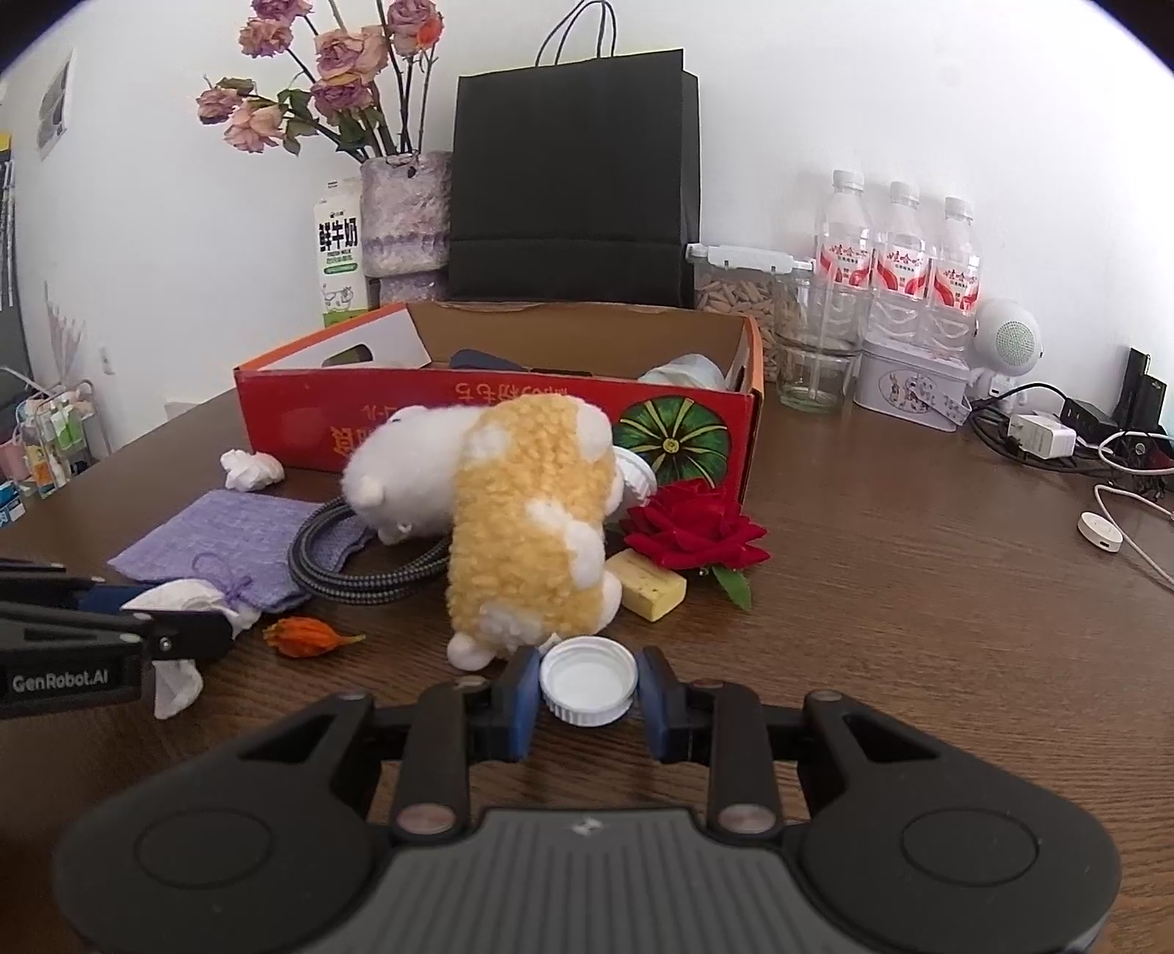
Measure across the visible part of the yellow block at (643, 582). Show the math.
Actual span ~ 2.1 cm
Opposite edges: (629, 610), (653, 563)
Apparent span = sqrt((653 - 629)**2 + (610 - 563)**2) = 53 px
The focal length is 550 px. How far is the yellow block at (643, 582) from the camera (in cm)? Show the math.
Depth = focal length * actual span / apparent span = 550 * 2.1 / 53 = 21.8 cm
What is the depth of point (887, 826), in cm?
5.0
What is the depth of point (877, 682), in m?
0.181
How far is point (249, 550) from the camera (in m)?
0.241
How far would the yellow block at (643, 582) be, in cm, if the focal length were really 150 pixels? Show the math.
Depth = focal length * actual span / apparent span = 150 * 2.1 / 53 = 5.9 cm
